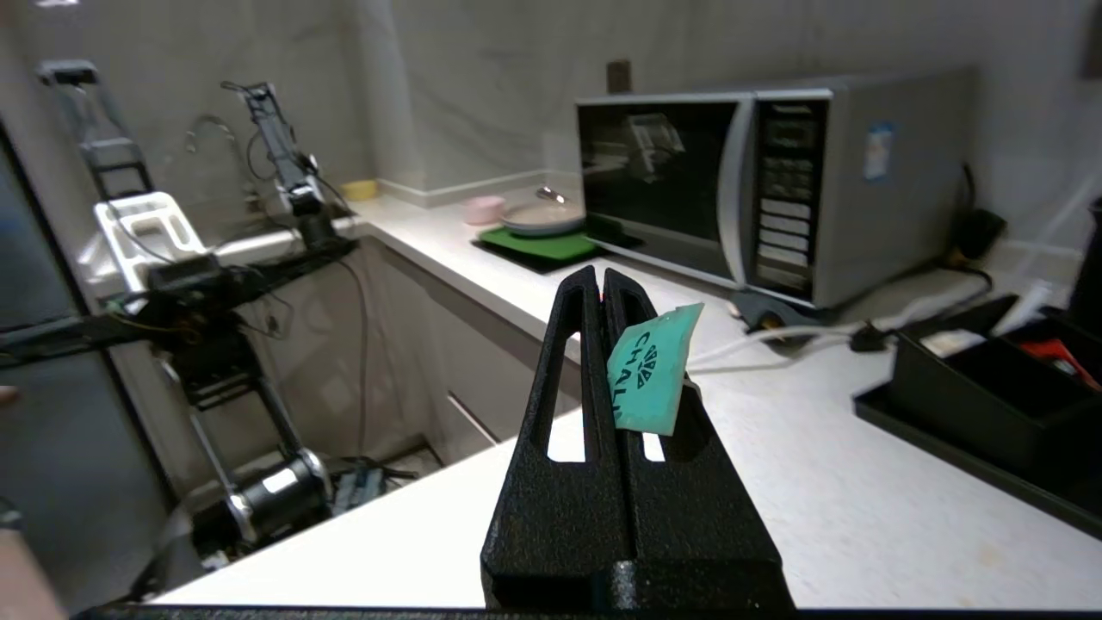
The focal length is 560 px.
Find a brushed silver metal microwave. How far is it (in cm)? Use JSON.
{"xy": [770, 188], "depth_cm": 68.8}
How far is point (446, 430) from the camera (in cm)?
155.0
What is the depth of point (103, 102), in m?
1.143
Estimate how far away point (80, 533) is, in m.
1.371
